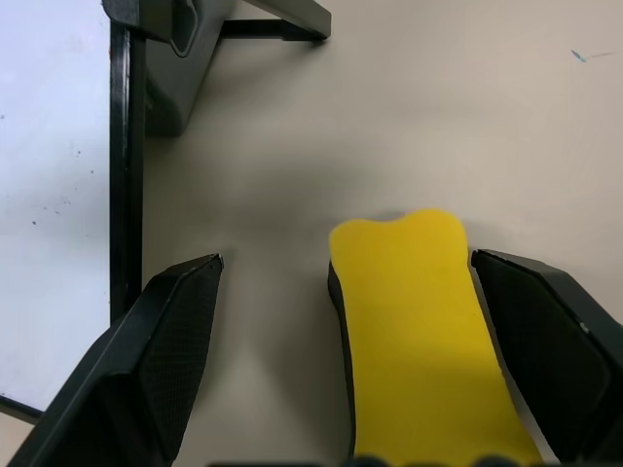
Prompt: What's the depth of the surface at (x=281, y=92) in this frame (centimetres)? Round it.
Response: Maybe 13 cm.

Prompt: Can you tell how far the surface at (x=142, y=405) is from the camera (centimetres)? Round it.
Response: 6 cm or so.

Prompt: Range to the surface at (x=344, y=301) (centimetres)? Round it.
Response: About 9 cm.

Prompt: Find the distance between the surface at (x=280, y=332) and the surface at (x=74, y=35). (Unit: centimetres) Round it.
Response: They're about 8 cm apart.

